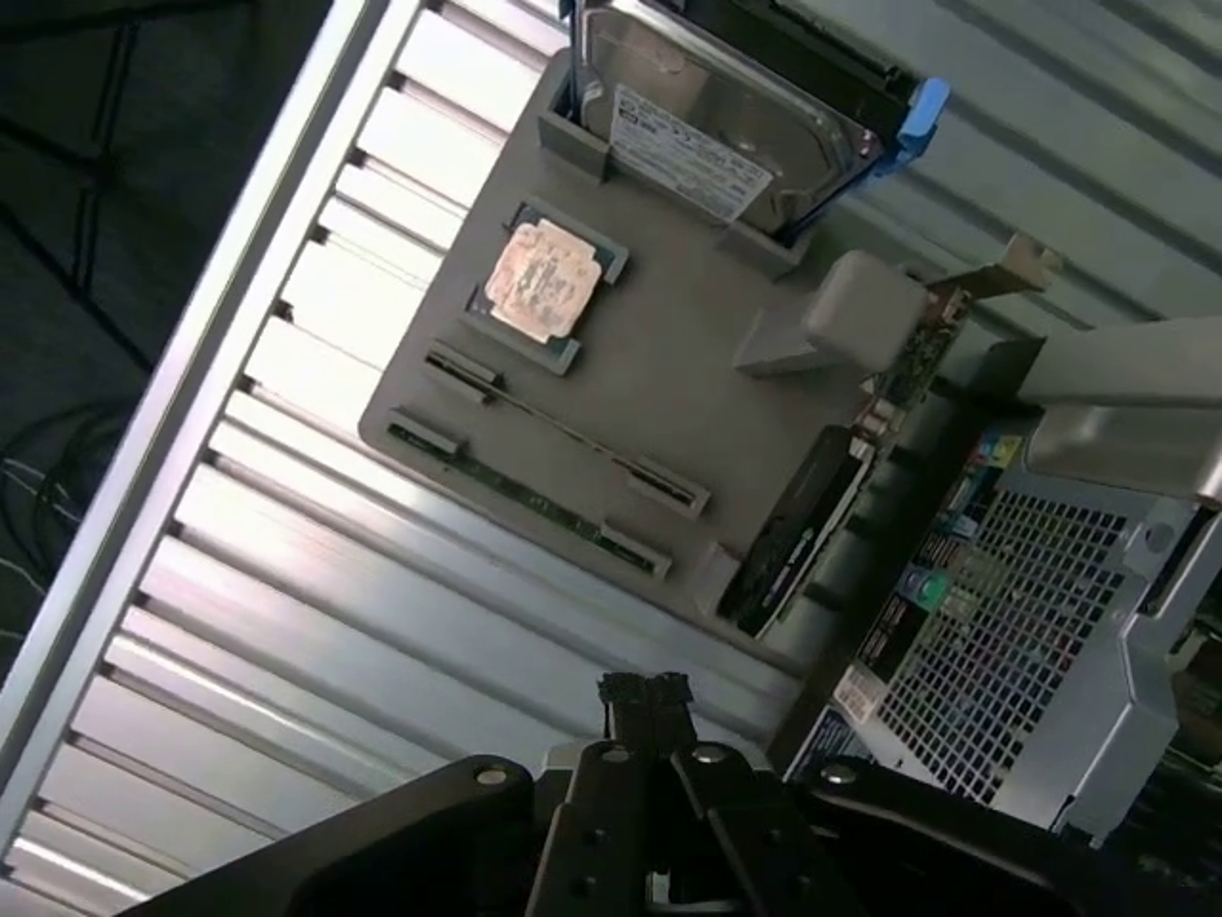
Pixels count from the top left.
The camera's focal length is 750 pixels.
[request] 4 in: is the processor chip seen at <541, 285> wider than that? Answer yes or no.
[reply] no
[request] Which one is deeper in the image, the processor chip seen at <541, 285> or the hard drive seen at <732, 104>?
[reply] the processor chip
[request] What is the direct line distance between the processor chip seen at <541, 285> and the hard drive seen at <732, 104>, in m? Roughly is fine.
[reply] 0.14 m
